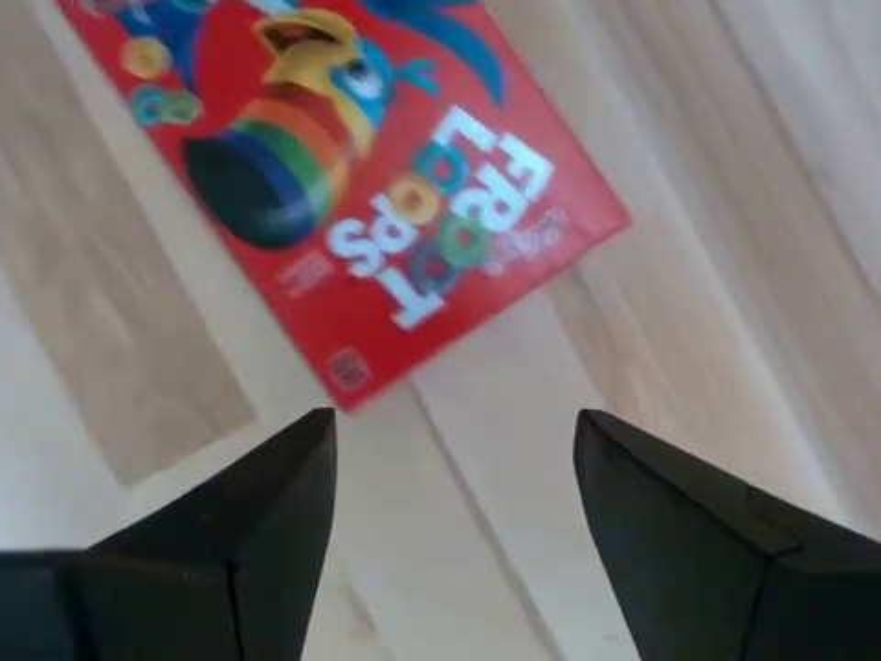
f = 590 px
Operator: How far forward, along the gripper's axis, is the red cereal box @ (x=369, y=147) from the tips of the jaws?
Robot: 1.4 inches
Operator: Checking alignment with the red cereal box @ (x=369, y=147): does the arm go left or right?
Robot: left
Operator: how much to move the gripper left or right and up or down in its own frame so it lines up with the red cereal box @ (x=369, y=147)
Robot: left: 0.7 inches and up: 1.9 inches
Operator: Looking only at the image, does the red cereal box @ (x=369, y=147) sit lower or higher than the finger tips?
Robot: higher
